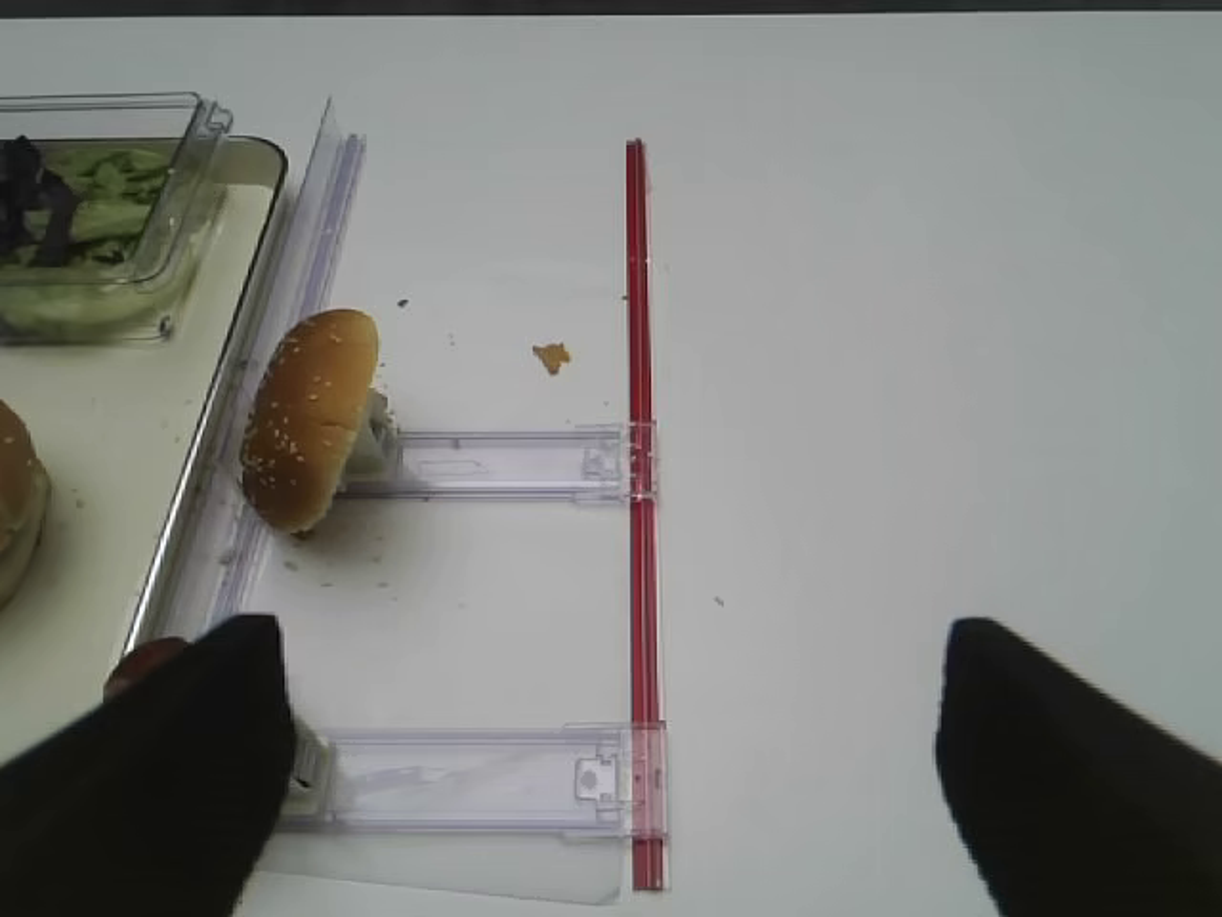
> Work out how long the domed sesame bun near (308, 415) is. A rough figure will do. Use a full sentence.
At its longest, the domed sesame bun near (308, 415) measures roughly 85 millimeters.
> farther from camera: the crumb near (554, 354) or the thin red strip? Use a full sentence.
Seen from the camera, of the crumb near (554, 354) and the thin red strip the further one is the crumb.
